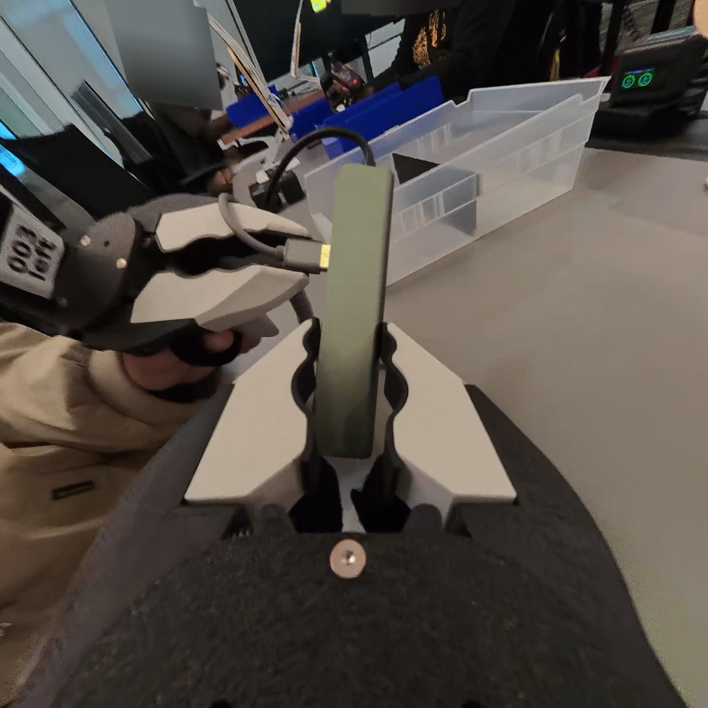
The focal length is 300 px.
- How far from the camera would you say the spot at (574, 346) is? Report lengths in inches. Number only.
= 8.8
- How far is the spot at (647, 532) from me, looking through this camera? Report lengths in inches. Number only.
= 5.7
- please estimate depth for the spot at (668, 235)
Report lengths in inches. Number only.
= 10.4
